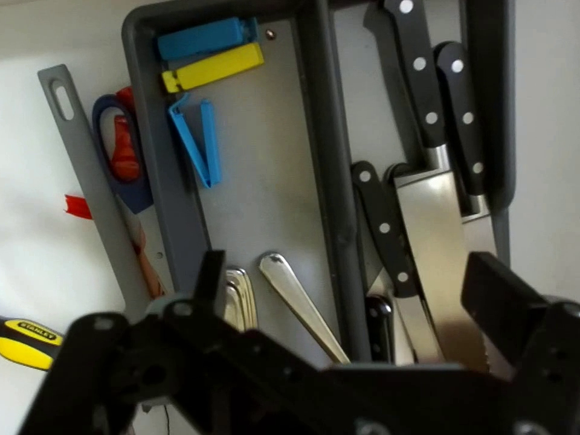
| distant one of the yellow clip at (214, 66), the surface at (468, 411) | yellow clip at (214, 66) |
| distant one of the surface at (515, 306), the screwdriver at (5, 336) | screwdriver at (5, 336) |
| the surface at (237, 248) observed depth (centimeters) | 32.0 |
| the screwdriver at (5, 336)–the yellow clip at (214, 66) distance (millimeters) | 244 |
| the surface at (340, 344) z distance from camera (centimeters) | 35.0 |
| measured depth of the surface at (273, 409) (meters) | 0.079 |
